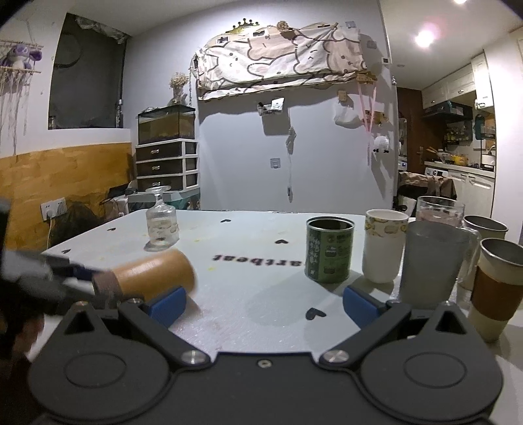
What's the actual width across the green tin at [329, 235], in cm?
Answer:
Around 6.5cm across.
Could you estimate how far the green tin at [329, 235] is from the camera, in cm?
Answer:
31.6cm.
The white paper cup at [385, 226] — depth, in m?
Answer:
Depth: 0.287m.
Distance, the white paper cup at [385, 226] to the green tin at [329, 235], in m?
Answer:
About 0.076m.
